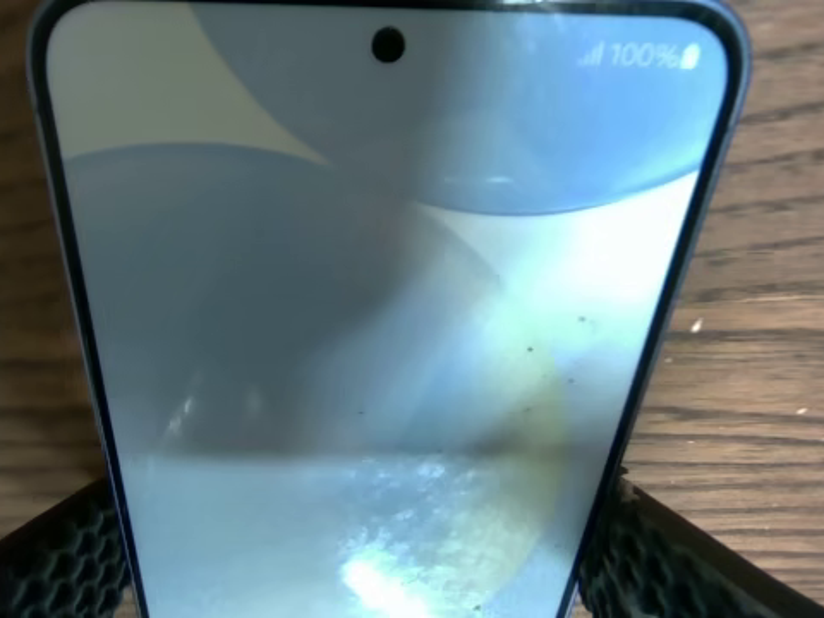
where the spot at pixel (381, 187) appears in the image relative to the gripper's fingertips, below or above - above
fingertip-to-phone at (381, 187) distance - 59 mm
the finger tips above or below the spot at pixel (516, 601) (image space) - above
